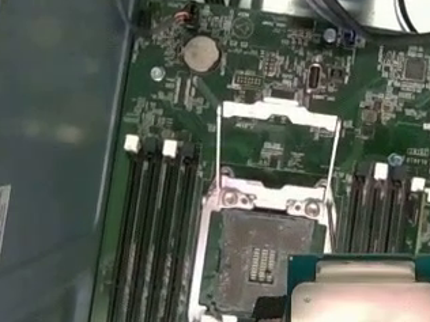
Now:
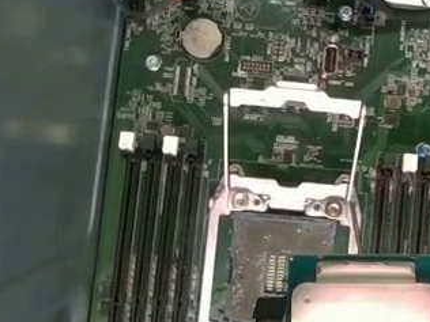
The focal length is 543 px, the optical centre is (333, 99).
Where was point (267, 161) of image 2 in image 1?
[255, 164]
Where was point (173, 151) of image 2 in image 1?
[172, 153]
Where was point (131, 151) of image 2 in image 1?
[135, 152]
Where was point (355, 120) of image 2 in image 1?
[333, 132]
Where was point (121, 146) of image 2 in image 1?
[126, 147]
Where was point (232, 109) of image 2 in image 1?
[224, 119]
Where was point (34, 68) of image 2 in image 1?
[56, 81]
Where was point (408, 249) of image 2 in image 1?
[378, 248]
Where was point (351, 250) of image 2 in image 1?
[327, 247]
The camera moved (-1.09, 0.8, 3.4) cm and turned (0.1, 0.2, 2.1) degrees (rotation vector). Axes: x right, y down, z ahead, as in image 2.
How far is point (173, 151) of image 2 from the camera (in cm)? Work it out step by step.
Same point in image 1: (172, 153)
Lens distortion: small
With the camera's turn undone = (172, 153) rotated by (-0.1, -0.2, -2.1) degrees = (172, 160)
Parallax in y = 160 - 151 = 9 px, too small to triangulate
Depth ~ 25.4 cm
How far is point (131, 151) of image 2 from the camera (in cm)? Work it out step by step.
Same point in image 1: (135, 152)
Lens distortion: small
With the camera's turn undone = (135, 152) rotated by (-0.1, -0.2, -2.1) degrees = (135, 160)
Parallax in y = 160 - 151 = 9 px, too small to triangulate
Depth ~ 25.4 cm
